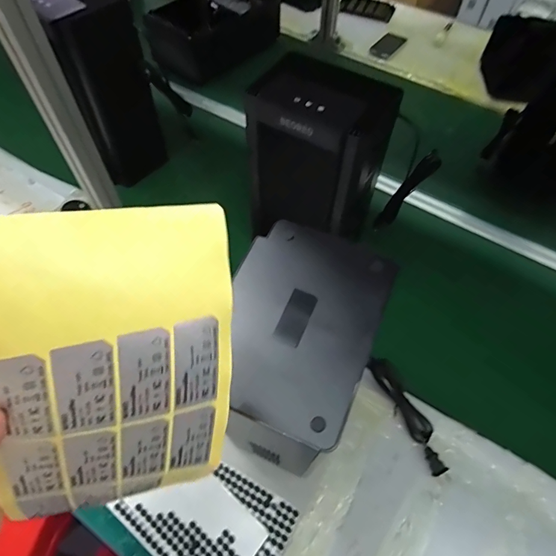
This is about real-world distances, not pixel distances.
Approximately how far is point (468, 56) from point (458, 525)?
121.1 cm

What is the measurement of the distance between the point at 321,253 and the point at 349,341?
95 mm

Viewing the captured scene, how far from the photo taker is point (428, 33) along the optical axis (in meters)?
1.27

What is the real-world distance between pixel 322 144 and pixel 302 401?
0.35 meters

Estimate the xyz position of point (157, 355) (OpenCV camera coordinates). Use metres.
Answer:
(-0.058, 0.037, 0.196)

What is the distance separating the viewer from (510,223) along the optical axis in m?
0.94

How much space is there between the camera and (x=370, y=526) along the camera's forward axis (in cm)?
58.4

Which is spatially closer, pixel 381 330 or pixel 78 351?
pixel 78 351

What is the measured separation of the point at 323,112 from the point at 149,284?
0.43 metres

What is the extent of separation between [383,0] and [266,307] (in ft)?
4.80

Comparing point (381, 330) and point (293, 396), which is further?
point (381, 330)

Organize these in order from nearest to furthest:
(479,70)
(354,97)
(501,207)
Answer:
(354,97) → (501,207) → (479,70)

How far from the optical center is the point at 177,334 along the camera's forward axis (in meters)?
0.20

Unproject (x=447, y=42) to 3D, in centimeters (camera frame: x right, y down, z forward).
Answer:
(52.1, -72.4, 124.5)

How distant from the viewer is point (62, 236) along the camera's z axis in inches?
6.55

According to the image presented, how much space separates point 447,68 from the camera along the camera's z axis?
116.6 cm

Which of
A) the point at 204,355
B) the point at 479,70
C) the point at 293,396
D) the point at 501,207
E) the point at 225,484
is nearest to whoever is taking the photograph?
the point at 204,355

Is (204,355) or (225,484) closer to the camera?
(204,355)

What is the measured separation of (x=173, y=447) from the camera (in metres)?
0.23

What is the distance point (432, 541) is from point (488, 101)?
40.89 inches

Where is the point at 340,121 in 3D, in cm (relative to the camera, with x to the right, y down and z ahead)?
(8.3, -20.6, 53.4)

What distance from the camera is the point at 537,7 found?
1303mm

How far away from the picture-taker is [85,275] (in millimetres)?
180
